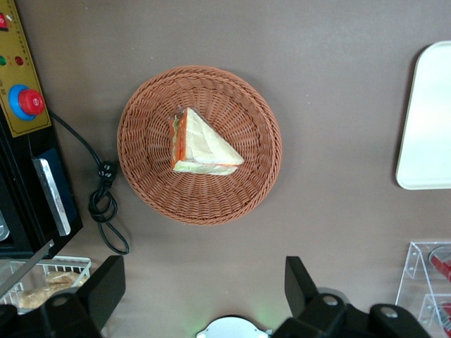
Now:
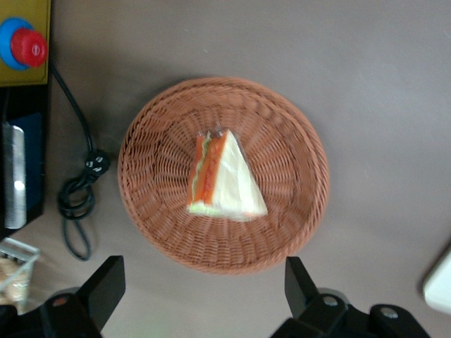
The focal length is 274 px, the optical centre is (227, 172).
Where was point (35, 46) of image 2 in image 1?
[34, 99]
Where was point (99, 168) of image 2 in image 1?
[109, 174]
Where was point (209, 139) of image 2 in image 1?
[177, 120]
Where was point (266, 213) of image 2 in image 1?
[242, 160]
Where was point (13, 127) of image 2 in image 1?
[39, 159]
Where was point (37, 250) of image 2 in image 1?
[89, 259]
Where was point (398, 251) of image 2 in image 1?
[361, 155]
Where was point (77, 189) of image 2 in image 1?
[100, 197]
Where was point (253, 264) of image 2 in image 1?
[248, 203]
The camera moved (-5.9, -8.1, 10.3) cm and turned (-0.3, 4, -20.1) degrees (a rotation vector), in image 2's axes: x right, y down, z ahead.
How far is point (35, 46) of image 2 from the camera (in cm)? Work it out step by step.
In image 1: (34, 99)
Lens distortion: small
With the camera's turn undone = (34, 99) rotated by (0.3, -4, 20.1) degrees = (44, 25)
Parallax in y = 25 - 46 = -21 px
Pixels from centre = 25 - 172 = -147 px
Depth = (focal length · move down - pixels from centre · move ahead) / parallax = (274 · (-8.1) - (-147) · 10.3) / (-21) = (-2219.4 - (-1514.1)) / (-21) = -705.3 / (-21) = 33.6 cm
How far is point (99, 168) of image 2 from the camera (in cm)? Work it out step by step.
In image 1: (109, 174)
Lens distortion: small
With the camera's turn undone = (109, 174) rotated by (0.3, -4, 20.1) degrees = (93, 127)
Parallax in y = 127 - 168 = -41 px
Pixels from centre = 127 - 172 = -45 px
Depth = (focal length · move down - pixels from centre · move ahead) / parallax = (274 · (-8.1) - (-45) · 10.3) / (-41) = (-2219.4 - (-463.5)) / (-41) = -1755.9 / (-41) = 42.8 cm
